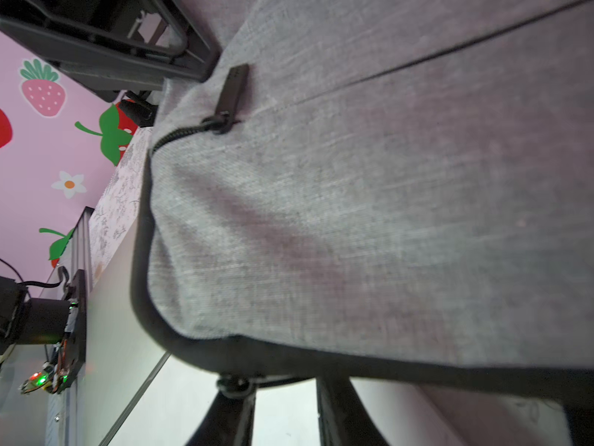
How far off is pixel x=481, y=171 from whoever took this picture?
5.4cm
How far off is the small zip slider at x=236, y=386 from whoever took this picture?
6.8cm
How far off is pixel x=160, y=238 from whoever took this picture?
8.2cm
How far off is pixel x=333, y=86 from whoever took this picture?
7.8cm
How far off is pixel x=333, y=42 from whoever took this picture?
8.5cm
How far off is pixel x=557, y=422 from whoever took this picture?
9.1cm
